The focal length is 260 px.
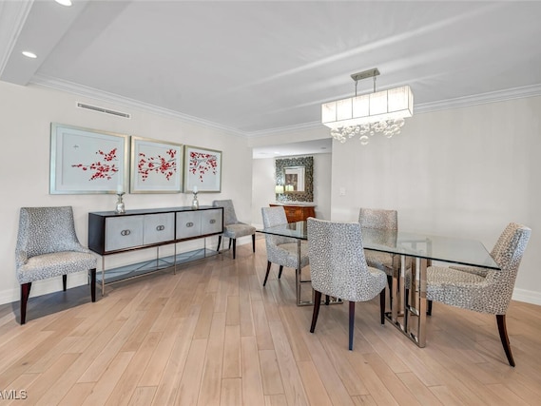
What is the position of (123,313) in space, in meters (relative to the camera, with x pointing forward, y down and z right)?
(2.46, 1.06, -1.42)

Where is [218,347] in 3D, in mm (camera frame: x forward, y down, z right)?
(1971, 1101, -401)

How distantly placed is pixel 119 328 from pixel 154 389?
0.88 m

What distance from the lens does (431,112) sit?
3486 mm

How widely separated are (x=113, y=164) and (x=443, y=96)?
13.8 feet

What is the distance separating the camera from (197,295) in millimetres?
2916

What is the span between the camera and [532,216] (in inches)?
117

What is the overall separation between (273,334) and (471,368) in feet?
4.58

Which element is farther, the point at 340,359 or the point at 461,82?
the point at 461,82

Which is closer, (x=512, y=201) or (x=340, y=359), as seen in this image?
(x=340, y=359)

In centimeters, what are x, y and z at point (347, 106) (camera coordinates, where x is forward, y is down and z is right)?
(237, -87, 69)

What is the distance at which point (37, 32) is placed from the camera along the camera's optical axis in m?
1.70

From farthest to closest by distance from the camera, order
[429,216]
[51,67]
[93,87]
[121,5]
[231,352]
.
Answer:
[429,216] → [93,87] → [51,67] → [231,352] → [121,5]

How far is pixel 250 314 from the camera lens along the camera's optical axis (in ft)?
8.23

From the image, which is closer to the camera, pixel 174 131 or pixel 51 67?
pixel 51 67

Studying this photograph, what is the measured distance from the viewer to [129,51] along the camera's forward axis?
2186mm

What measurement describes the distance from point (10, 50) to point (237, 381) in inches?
115

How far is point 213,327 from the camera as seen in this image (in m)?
2.25

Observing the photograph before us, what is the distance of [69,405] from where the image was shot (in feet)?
4.58

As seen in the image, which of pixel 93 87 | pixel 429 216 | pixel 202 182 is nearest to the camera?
pixel 93 87

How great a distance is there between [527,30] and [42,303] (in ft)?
15.7

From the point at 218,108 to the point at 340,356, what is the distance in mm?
3352

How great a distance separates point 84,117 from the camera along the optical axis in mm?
3072
